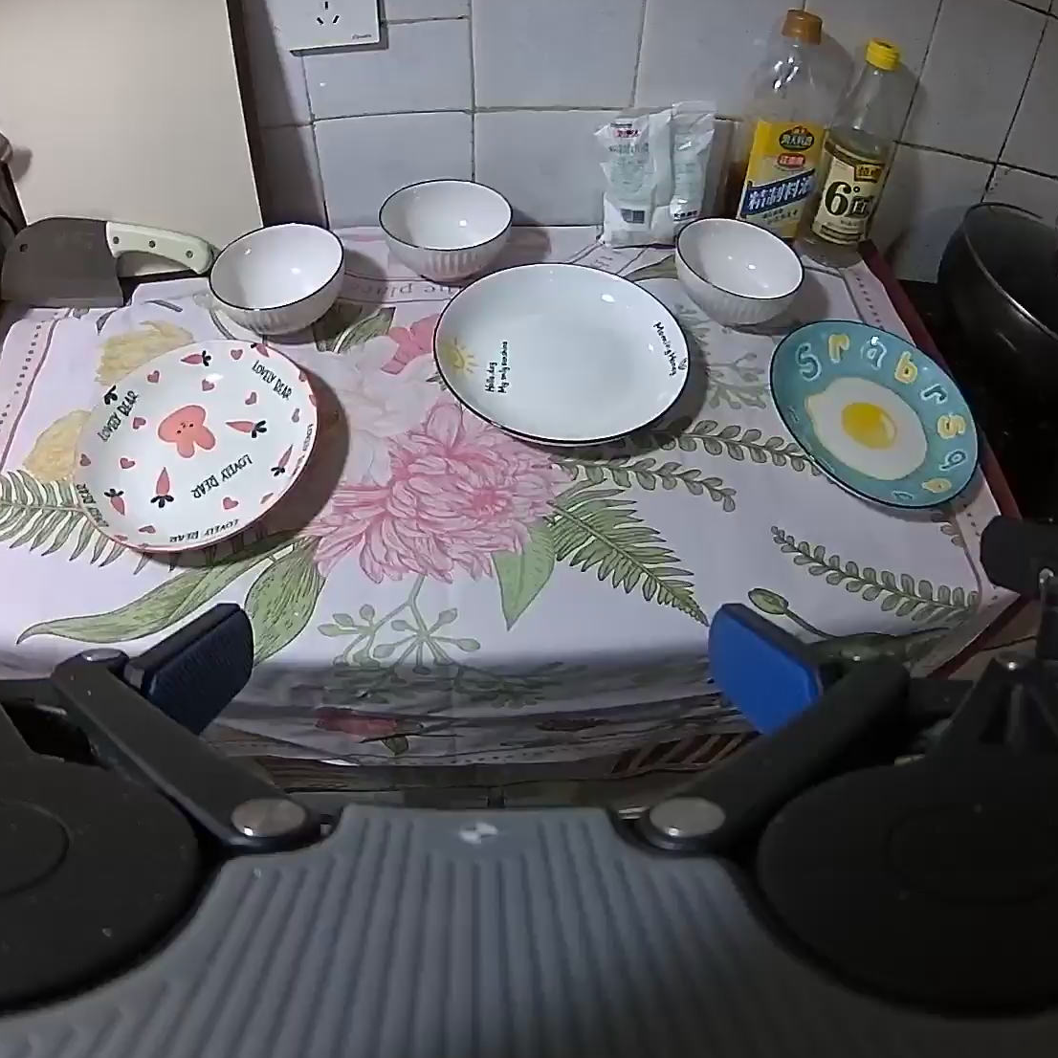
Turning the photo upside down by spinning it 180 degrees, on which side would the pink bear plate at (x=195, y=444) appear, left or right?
right
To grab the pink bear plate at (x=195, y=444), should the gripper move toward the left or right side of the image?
left
